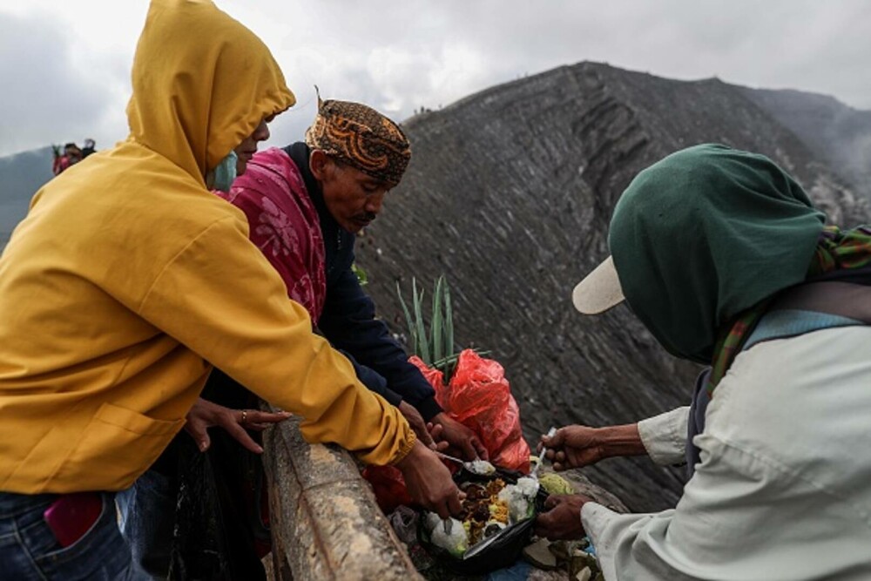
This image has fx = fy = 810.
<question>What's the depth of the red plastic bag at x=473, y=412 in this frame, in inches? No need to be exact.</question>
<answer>75 inches.</answer>
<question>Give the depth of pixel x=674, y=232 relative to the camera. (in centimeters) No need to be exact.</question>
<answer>126 centimeters.</answer>
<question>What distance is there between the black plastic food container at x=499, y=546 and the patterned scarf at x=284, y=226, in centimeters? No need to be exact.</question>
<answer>76 centimeters.</answer>
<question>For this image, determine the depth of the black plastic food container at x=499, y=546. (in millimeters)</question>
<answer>1566 millimeters.</answer>
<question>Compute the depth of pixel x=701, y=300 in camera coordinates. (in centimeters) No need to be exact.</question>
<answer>127 centimeters.</answer>
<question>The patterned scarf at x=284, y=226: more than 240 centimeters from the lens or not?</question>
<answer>No.</answer>
